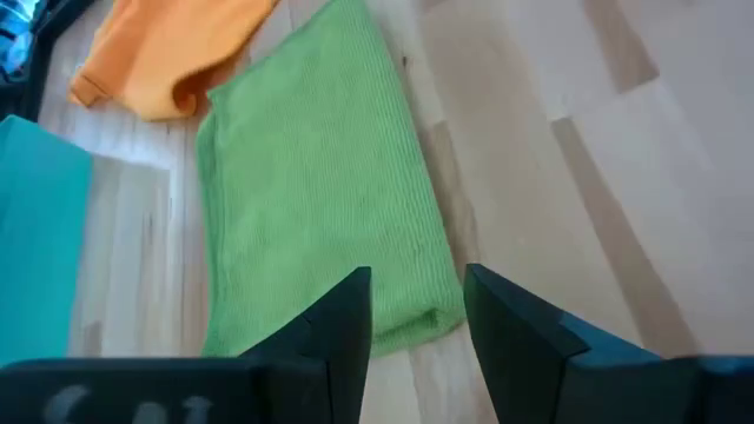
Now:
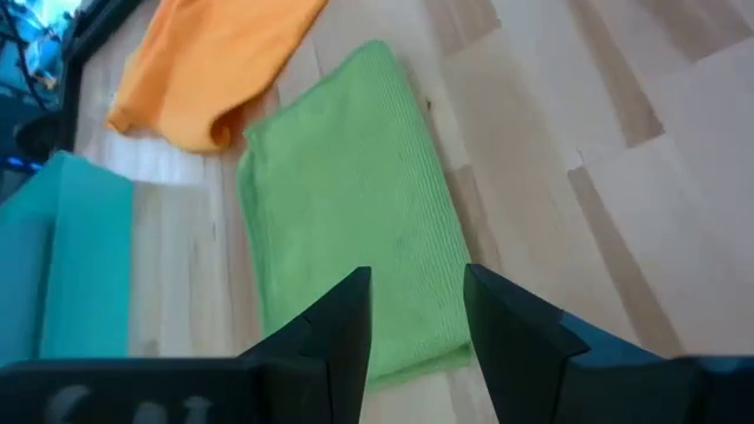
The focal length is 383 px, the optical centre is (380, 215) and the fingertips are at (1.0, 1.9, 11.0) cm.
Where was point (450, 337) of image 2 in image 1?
[411, 306]
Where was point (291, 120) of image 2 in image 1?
[257, 78]
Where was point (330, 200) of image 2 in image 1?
[293, 162]
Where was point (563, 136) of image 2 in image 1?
[547, 85]
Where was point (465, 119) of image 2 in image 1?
[442, 74]
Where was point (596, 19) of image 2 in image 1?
out of view
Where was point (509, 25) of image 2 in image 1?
out of view
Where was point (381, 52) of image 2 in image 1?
[355, 3]
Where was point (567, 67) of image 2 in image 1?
[552, 13]
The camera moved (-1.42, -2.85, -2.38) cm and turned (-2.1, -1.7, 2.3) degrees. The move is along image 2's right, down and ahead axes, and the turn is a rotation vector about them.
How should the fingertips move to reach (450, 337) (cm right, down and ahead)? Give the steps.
Same point in image 1: (411, 306)
Lens distortion: small
Without the rotation = (411, 306) rotated by (2.1, 1.7, -2.3) degrees = (426, 290)
Shift in y = 290 - 337 = -47 px
Pixels from centre = 290 - 215 = 75 px
Depth = (focal length * move down - pixels from centre * move ahead) / shift = (383 * (-2.85) - 75 * (-2.38)) / (-47) = (-1091.55 - (-178.5)) / (-47) = -913.05 / (-47) = 19.4 cm
Right of the camera = (x - centre x) * depth / focal length = (450 - 380) * 19.4 / 383 = 3.5 cm
Down from the camera = (y - centre y) * depth / focal length = (337 - 215) * 19.4 / 383 = 6.2 cm
From the fingertips = (right, down, depth) - fingertips = (3.5, 6.2, 19.4) - (1.0, 1.9, 11.0) = (2.5, 4.3, 8.4) cm
Is that point where the fingertips would close? no
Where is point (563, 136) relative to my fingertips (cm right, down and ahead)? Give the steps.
Same point in image 1: (547, 85)
Lens distortion: small
Without the rotation = (547, 85) rotated by (2.1, 1.7, -2.3) degrees = (557, 60)
Shift in y = 60 - 136 = -76 px
Pixels from centre = 60 - 215 = -155 px
Depth = (focal length * move down - pixels from centre * move ahead) / shift = (383 * (-2.85) - (-155) * (-2.38)) / (-76) = (-1091.55 - 368.9) / (-76) = -1460.45 / (-76) = 19.2 cm
Right of the camera = (x - centre x) * depth / focal length = (563 - 380) * 19.2 / 383 = 9.2 cm
Down from the camera = (y - centre y) * depth / focal length = (136 - 215) * 19.2 / 383 = -4.0 cm
From the fingertips = (right, down, depth) - fingertips = (9.2, -4.0, 19.2) - (1.0, 1.9, 11.0) = (8.2, -5.9, 8.2) cm
Is that point where the fingertips would close? no
